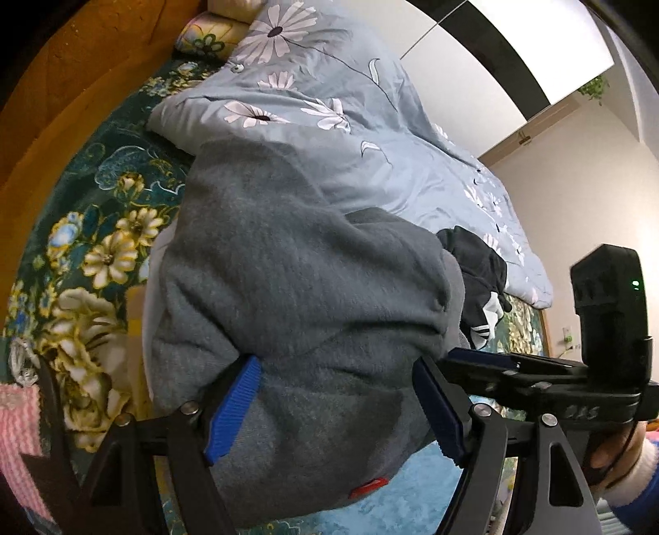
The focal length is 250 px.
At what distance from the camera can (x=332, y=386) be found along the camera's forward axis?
116 mm

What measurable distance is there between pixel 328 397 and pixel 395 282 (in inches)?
2.58

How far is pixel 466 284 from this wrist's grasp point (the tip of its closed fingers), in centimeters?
57.1

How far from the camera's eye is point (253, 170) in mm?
109

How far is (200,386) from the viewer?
9.2 cm

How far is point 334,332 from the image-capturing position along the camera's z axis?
0.12m

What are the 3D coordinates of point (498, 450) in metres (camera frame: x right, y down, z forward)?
(0.049, 0.049, 0.051)

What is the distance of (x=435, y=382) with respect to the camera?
0.09 m

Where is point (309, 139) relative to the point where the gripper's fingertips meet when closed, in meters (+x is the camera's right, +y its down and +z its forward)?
(-0.036, -0.269, 0.227)

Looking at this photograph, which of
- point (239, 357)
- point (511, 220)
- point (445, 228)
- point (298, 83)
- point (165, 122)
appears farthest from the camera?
point (511, 220)

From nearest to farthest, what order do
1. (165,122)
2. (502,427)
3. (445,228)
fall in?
1. (502,427)
2. (165,122)
3. (445,228)

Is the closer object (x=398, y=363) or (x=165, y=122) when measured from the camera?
(x=398, y=363)

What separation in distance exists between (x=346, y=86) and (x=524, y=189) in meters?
2.51

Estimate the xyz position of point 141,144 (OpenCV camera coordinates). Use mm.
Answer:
(-362, -267, 322)

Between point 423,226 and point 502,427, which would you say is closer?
point 502,427

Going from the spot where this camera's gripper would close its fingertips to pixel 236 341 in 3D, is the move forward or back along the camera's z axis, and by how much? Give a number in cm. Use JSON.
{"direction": "back", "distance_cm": 2.8}

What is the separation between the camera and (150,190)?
31.9cm

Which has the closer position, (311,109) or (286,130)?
(286,130)

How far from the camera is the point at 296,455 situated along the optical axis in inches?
3.93

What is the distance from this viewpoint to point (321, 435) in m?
0.11

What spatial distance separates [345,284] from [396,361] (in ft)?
0.16

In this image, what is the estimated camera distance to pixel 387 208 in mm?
503

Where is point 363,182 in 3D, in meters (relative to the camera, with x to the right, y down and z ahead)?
(0.056, -0.188, 0.433)

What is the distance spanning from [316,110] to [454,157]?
81.7cm

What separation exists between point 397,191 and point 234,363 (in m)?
0.51

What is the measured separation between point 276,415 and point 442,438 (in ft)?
0.25

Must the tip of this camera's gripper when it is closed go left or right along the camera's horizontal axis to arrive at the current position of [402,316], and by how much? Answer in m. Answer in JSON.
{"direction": "right", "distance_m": 0.035}
